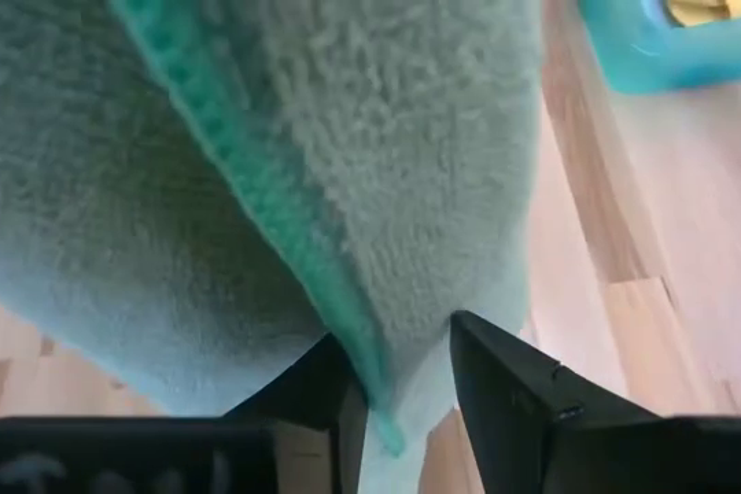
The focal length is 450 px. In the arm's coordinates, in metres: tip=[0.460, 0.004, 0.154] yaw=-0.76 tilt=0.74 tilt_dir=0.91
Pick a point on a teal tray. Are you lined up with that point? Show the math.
Teal tray: pixel (696, 43)
Spot straight below the gripper: (410, 386)
Error right in the image ≈ 0.191 m
Error up in the image ≈ 0.209 m
Image right, in the arm's axes = (cos(yaw), sin(yaw)) = (cos(-0.76), sin(-0.76)) = (0.725, -0.689)
Image up, in the arm's axes = (-sin(yaw), cos(yaw)) = (0.689, 0.725)
Move = error right × image right + error up × image up = 0.191 × (0.725, -0.689) + 0.209 × (0.689, 0.725) = (0.282, 0.020) m
Target = tip + move = (0.460, 0.004) + (0.282, 0.020) = (0.742, 0.024) m
Length of the move = √(0.282² + 0.020²) = 0.283 m
Lined up (within 0.02 m)? 0.283 ≥ 0.02, so no
